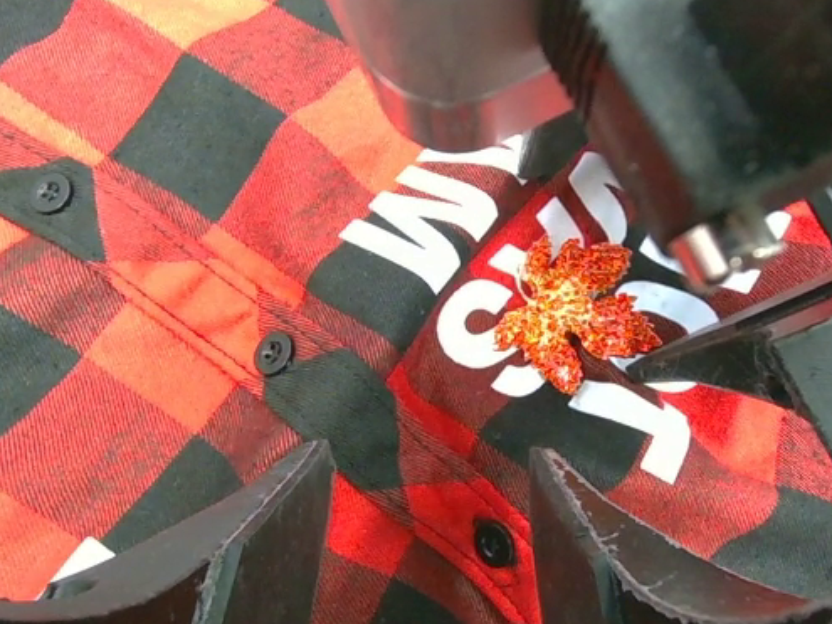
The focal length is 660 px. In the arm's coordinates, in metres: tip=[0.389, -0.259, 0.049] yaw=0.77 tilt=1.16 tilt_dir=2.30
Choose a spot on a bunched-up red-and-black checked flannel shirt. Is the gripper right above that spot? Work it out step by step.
Bunched-up red-and-black checked flannel shirt: at (246, 204)
Spot straight below the gripper: (423, 480)
Error right in the image ≈ -0.054 m
Error up in the image ≈ 0.080 m
Image right, in the arm's axes = (cos(yaw), sin(yaw)) = (cos(0.77), sin(0.77)) = (0.718, 0.696)
Image up, in the arm's axes = (-sin(yaw), cos(yaw)) = (-0.696, 0.718)
Move = error right × image right + error up × image up = -0.054 × (0.718, 0.696) + 0.080 × (-0.696, 0.718) = (-0.094, 0.020) m
Target = tip + move = (0.389, -0.259) + (-0.094, 0.020) = (0.295, -0.239) m
Length of the move = √((-0.094)² + 0.020²) = 0.096 m
Lined up (within 0.02 m)? 0.096 ≥ 0.02, so no
